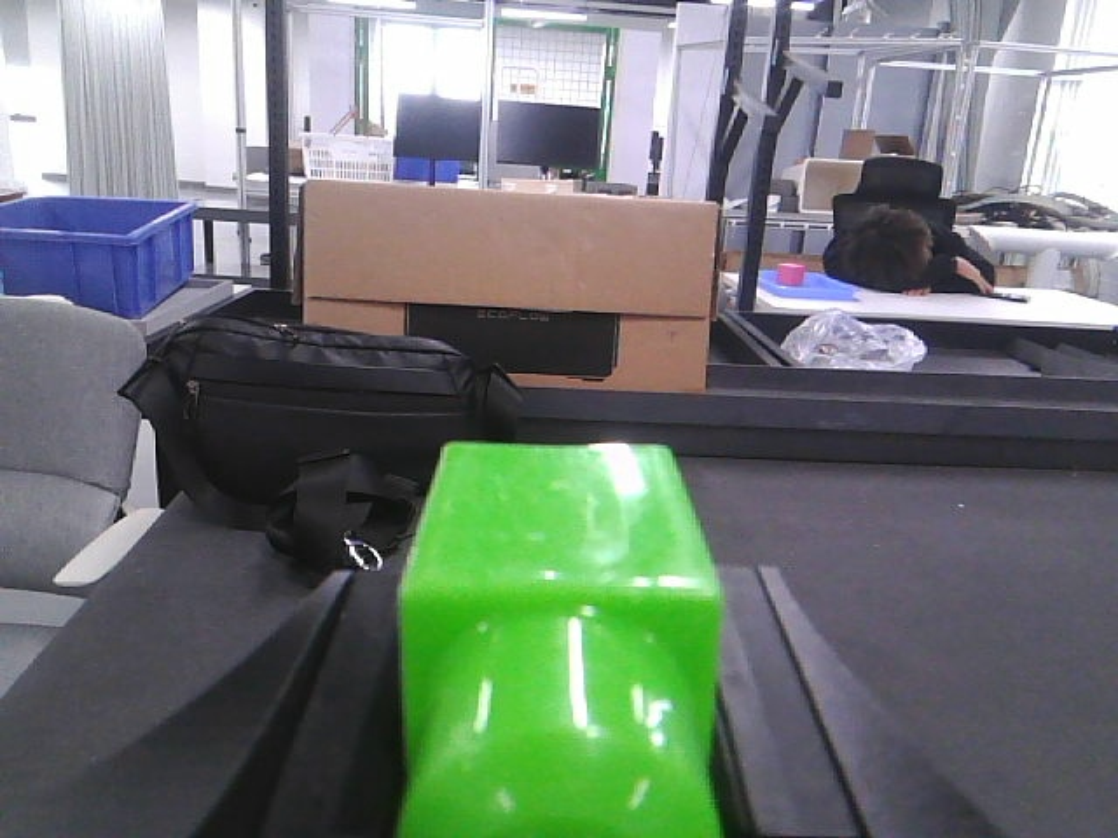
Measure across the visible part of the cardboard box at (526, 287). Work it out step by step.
True span: about 45.6 cm
Edge pixels: (298, 275), (713, 298)
Span in pixels = sqrt((713 - 298)^2 + (298 - 275)^2) = 416 px
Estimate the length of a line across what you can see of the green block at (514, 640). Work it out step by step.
True span: about 3.0 cm
Edge pixels: (400, 640), (718, 640)
Span in pixels = 718 - 400 = 318 px
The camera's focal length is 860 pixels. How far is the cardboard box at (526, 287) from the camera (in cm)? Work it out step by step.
Depth = focal length * true span / span in pixels = 860 * 45.6 / 416 = 94.3 cm
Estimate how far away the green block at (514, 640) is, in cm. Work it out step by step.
Depth = focal length * true span / span in pixels = 860 * 3.0 / 318 = 8.1 cm
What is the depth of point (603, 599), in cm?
8.2
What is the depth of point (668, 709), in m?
0.077
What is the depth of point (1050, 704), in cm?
58.6
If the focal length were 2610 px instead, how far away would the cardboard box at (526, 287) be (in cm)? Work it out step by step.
Depth = focal length * true span / span in pixels = 2610 * 45.6 / 416 = 286.1 cm
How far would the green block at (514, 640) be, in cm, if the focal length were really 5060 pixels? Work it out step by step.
Depth = focal length * true span / span in pixels = 5060 * 3.0 / 318 = 47.7 cm
